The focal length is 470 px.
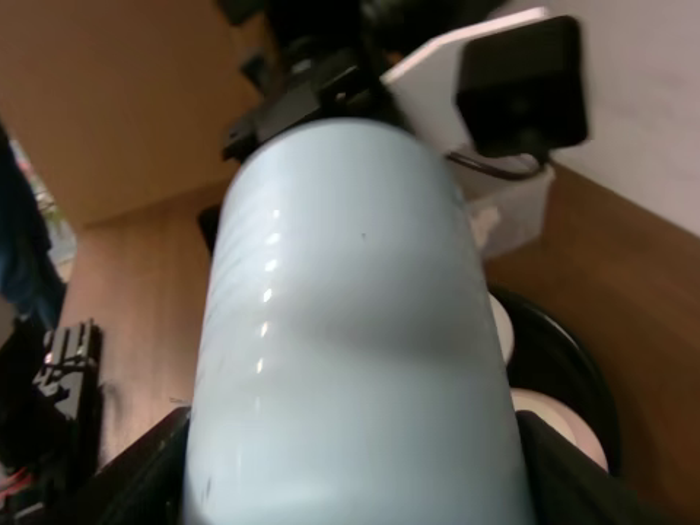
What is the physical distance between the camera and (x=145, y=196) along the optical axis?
0.921m

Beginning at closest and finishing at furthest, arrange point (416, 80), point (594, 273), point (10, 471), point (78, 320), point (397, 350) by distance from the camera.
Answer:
point (397, 350) < point (416, 80) < point (10, 471) < point (594, 273) < point (78, 320)

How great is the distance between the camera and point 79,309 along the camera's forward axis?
2.283 feet

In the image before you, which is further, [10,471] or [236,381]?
[10,471]

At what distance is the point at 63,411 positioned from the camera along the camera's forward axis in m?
0.496

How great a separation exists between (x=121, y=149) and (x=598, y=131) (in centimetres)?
79.6

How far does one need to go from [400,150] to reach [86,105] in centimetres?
87.5

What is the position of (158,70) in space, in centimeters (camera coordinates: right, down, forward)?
(-32.5, -32.6, 80.1)

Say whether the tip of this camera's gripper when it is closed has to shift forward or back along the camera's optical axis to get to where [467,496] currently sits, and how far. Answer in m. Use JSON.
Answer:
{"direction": "back", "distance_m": 0.027}

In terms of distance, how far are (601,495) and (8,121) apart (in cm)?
99.3

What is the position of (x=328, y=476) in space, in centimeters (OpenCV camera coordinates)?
(-0.3, 3.0, 6.6)

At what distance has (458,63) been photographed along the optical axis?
175 mm

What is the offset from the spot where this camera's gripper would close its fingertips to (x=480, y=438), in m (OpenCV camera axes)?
(0.020, -0.007, -0.020)

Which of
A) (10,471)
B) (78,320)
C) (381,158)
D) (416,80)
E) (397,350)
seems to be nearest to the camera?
(397,350)

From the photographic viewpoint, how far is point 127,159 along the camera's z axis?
0.874 meters

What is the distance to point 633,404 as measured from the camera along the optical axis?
16.40 inches

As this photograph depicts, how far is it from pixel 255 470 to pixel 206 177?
0.928m

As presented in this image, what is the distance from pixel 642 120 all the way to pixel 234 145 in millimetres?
610

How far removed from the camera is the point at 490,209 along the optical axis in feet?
1.909

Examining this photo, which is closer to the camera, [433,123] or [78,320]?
[433,123]

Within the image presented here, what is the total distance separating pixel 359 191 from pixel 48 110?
90.2 cm

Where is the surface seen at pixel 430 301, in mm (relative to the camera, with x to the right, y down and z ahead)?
(15, 7, 86)

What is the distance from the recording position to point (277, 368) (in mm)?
76

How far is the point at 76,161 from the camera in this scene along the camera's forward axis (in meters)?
0.856

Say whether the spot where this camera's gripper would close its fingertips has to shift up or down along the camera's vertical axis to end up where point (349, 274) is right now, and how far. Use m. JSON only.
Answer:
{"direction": "up", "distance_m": 0.032}

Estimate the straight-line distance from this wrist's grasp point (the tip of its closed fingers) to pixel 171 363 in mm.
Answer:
528

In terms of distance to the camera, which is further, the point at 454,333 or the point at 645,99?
the point at 645,99
